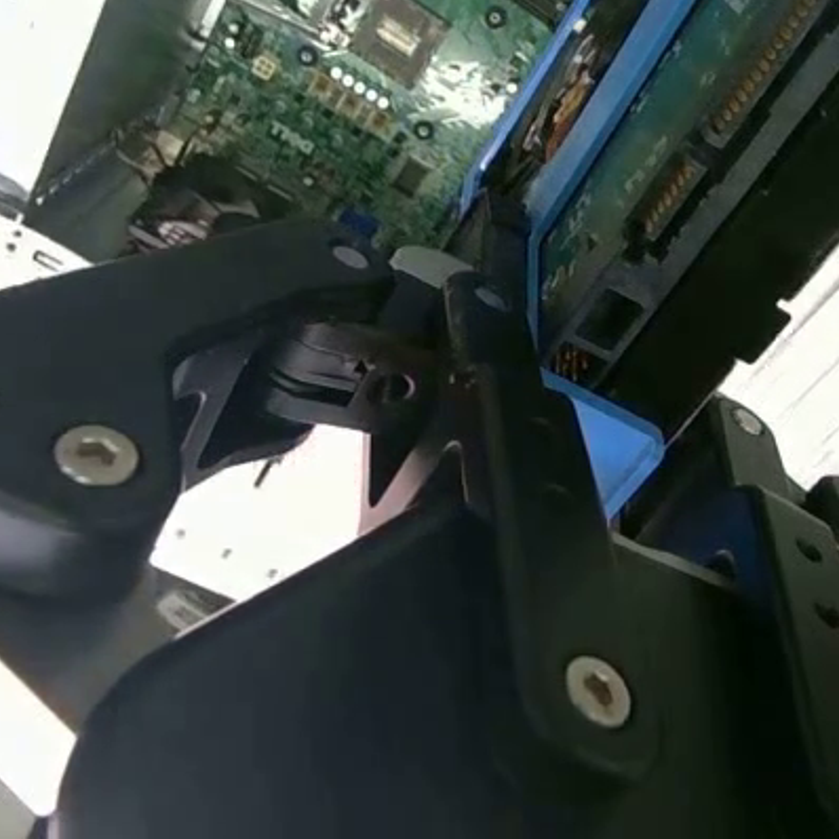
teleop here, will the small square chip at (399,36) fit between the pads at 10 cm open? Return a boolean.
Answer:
True
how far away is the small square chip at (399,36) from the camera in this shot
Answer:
44.7 cm
